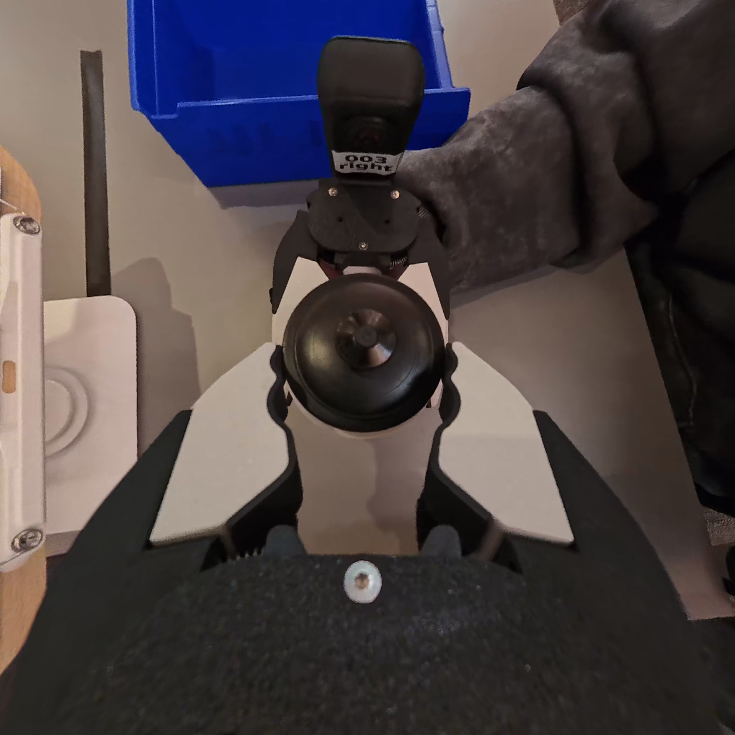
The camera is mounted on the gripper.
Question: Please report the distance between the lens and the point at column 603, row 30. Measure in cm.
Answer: 29.0

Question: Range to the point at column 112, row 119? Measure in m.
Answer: 0.355

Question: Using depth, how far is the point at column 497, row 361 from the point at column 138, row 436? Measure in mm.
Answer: 375

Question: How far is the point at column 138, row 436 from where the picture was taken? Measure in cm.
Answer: 30.4

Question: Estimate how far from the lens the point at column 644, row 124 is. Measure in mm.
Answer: 280

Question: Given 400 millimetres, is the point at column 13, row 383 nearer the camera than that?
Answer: yes

